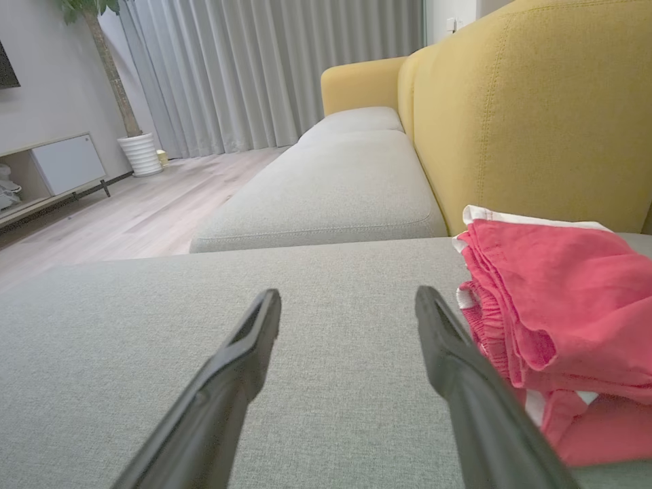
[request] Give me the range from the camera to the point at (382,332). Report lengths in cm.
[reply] roughly 30.0 cm
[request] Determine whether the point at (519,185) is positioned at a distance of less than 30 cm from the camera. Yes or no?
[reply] no
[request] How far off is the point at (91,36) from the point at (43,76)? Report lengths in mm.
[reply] roughly 757 mm
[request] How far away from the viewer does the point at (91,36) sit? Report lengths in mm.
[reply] roughly 3183 mm
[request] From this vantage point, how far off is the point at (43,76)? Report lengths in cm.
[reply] roughly 270.2 cm
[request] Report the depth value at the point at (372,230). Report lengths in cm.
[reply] roughly 65.9 cm
